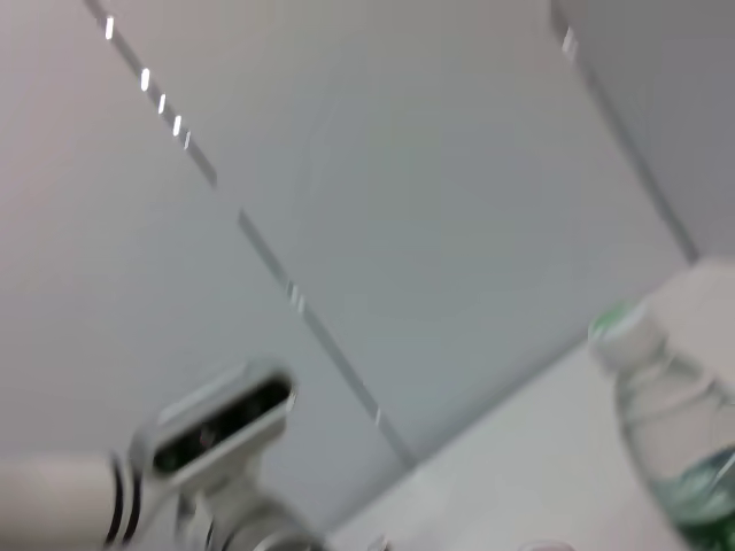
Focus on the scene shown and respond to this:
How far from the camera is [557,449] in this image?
0.65 meters

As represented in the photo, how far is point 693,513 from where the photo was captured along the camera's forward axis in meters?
0.33

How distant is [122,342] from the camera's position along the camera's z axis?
753 millimetres

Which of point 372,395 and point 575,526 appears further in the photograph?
point 372,395

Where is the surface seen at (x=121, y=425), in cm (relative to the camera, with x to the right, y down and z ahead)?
(-27.6, 16.1, 76.1)

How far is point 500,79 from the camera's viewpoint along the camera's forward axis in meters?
0.78

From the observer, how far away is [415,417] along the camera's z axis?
0.81 m

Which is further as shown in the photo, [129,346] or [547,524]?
[129,346]

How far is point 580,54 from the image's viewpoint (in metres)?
0.77

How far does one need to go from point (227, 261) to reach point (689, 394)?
1.751 ft

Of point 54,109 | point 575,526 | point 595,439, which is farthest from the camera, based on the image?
point 54,109

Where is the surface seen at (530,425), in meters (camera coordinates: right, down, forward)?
(0.160, 0.153, 0.721)

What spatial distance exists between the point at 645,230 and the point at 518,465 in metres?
0.33

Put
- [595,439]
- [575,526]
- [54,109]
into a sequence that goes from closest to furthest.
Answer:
1. [575,526]
2. [595,439]
3. [54,109]

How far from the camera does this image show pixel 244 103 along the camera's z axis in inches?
29.24

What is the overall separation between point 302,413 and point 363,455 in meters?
0.09

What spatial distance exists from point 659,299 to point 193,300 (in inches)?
20.56

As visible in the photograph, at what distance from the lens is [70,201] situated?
0.73 metres

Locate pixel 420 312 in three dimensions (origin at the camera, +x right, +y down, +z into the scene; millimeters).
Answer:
(52, 41, 794)

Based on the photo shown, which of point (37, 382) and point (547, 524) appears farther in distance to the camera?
point (37, 382)

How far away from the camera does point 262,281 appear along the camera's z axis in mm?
766

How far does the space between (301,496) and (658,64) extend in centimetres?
58.9

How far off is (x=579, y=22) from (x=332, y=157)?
295 mm
